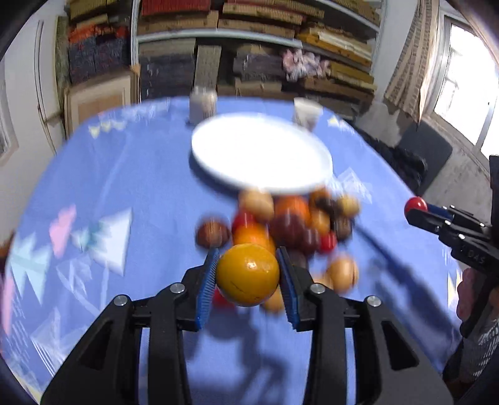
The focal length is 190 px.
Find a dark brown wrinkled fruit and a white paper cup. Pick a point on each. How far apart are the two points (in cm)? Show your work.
Dark brown wrinkled fruit: at (214, 234), depth ~ 20.5 cm
White paper cup: at (307, 110), depth ~ 38.2 cm
Gap across the image ~ 30.2 cm
Depth gap = 38.2 - 20.5 = 17.7 cm
Total distance = sqrt(gap across the image**2 + depth gap**2) = sqrt(30.2**2 + 17.7**2) = 35.0 cm
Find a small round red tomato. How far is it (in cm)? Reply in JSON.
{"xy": [328, 241], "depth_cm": 21.6}
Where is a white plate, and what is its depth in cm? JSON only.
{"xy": [248, 151], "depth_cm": 35.2}
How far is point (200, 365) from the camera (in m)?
0.12
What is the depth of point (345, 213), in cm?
24.8
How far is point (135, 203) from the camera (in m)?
0.24
